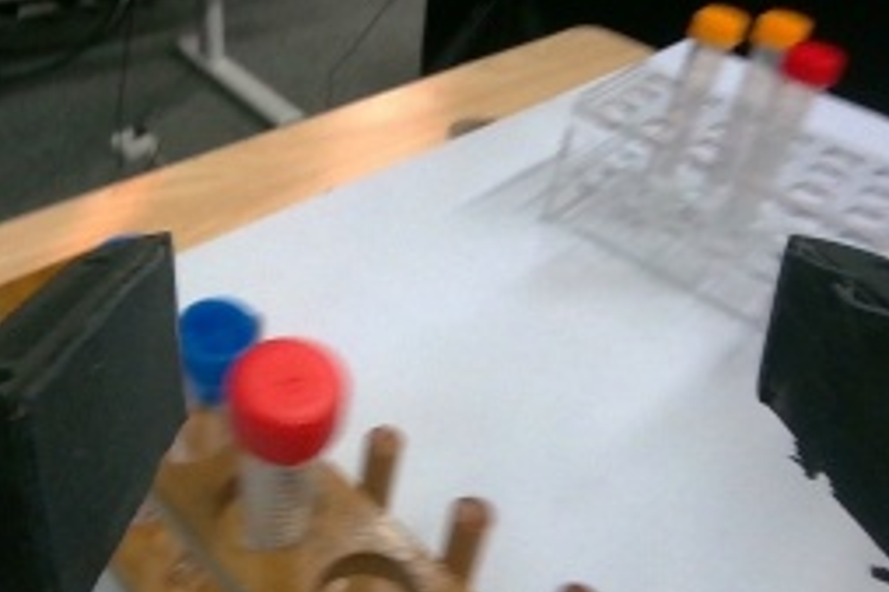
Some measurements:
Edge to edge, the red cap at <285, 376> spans 1.9 centimetres.
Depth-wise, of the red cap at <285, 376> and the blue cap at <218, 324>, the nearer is the red cap.
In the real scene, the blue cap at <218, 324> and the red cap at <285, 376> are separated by 3.1 centimetres, point to point.
